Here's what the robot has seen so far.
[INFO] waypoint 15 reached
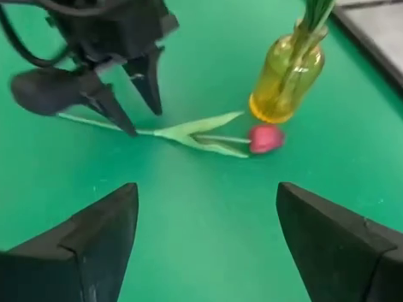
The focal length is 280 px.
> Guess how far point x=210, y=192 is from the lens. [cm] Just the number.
32.2
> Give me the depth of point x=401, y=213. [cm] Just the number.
34.3
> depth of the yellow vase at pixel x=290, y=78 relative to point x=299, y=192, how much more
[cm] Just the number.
22.4
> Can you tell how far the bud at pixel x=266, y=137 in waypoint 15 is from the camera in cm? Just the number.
33.9
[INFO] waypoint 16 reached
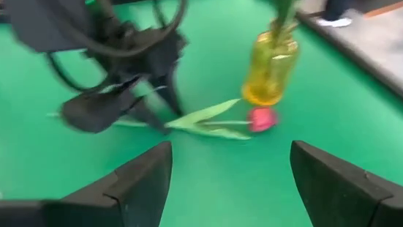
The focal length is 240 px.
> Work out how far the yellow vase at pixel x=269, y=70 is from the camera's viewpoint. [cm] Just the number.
32.7
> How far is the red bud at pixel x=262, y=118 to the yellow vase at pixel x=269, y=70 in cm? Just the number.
6.9
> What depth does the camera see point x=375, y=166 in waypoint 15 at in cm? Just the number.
37.2
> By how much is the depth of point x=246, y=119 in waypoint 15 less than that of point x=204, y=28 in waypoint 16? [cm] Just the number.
13.4
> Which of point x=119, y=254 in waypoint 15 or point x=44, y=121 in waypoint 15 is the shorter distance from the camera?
point x=119, y=254 in waypoint 15
